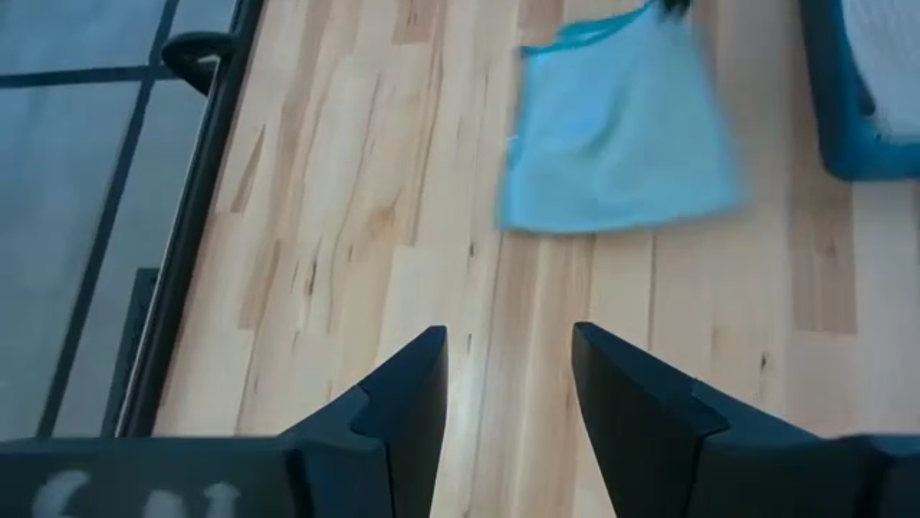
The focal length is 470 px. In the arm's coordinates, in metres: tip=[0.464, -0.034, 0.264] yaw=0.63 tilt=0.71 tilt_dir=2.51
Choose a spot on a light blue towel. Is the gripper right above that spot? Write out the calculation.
Light blue towel: pixel (624, 163)
Going straight down, the gripper lands at: (570, 395)
Gap right in the picture: about 0.057 m
Gap up in the picture: about 0.177 m
Picture right, in the arm's axes = (cos(yaw), sin(yaw)) = (cos(0.63), sin(0.63)) = (0.808, 0.589)
Picture up, in the arm's axes = (-sin(yaw), cos(yaw)) = (-0.589, 0.808)
Move = gap right * picture right + gap up * picture up = 0.057 * (0.808, 0.589) + 0.177 * (-0.589, 0.808) = (-0.058, 0.177) m
Target = tip + move = (0.464, -0.034) + (-0.058, 0.177) = (0.406, 0.143) m
Length of the move = sqrt((-0.058)^2 + 0.177^2) = 0.186 m
Lined up (within 0.02 m)? 0.186 >= 0.02, so no
